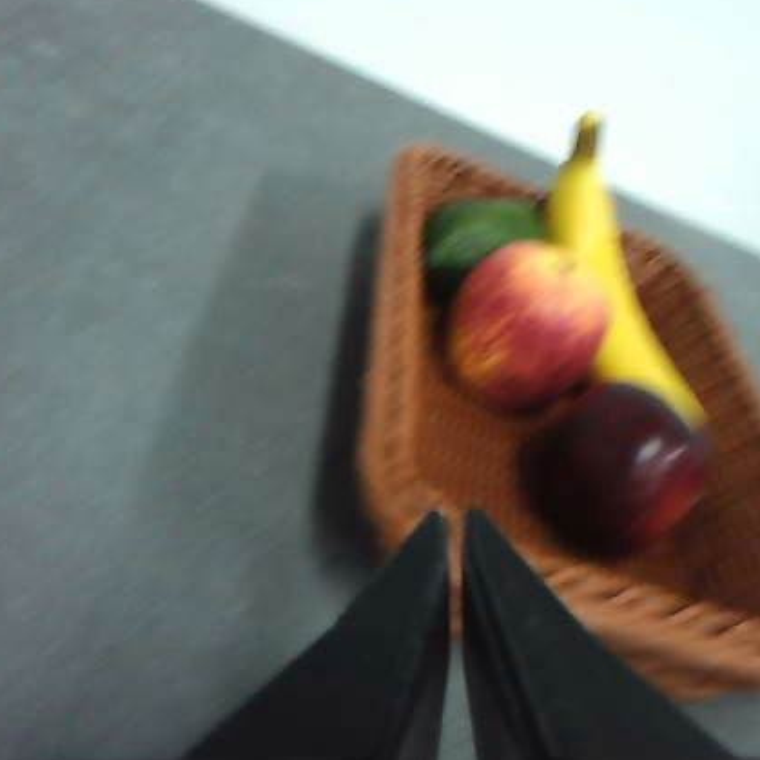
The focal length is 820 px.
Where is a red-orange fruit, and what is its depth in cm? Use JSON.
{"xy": [525, 323], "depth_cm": 34.0}
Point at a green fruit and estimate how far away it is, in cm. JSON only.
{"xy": [477, 234], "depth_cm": 40.0}
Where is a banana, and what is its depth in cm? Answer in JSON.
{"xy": [610, 263], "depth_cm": 42.4}
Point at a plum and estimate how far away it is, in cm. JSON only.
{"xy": [624, 468], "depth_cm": 29.8}
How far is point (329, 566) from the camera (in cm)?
27.5
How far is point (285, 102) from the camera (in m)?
0.575
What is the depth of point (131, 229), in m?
0.373
